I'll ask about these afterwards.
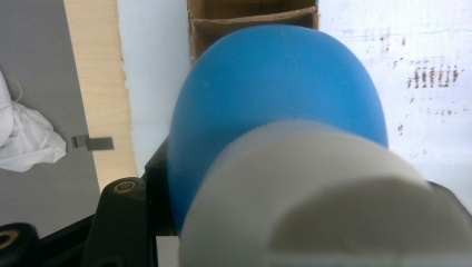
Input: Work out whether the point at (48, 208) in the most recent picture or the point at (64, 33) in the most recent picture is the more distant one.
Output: The point at (48, 208) in the most recent picture
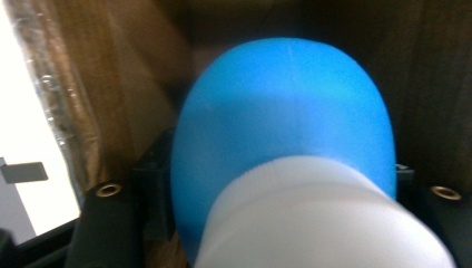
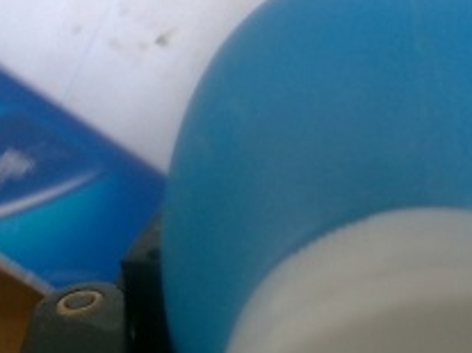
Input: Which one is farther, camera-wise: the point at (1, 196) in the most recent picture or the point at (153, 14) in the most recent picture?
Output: The point at (153, 14) in the most recent picture
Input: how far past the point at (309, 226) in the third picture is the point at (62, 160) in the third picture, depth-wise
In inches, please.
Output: Roughly 9.1 inches
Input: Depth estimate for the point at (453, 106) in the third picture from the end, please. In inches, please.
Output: Roughly 14.2 inches
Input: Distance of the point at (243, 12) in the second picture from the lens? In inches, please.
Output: Roughly 7.3 inches
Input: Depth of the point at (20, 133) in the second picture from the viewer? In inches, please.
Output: Roughly 9.6 inches
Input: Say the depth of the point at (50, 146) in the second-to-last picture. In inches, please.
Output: Roughly 9.7 inches
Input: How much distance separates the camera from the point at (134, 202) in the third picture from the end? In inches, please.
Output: Roughly 3.0 inches
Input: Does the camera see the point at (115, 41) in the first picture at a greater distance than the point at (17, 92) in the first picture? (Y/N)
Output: N
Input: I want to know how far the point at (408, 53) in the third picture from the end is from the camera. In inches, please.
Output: Roughly 13.5 inches
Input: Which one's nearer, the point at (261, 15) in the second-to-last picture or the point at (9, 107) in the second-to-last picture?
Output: The point at (261, 15) in the second-to-last picture
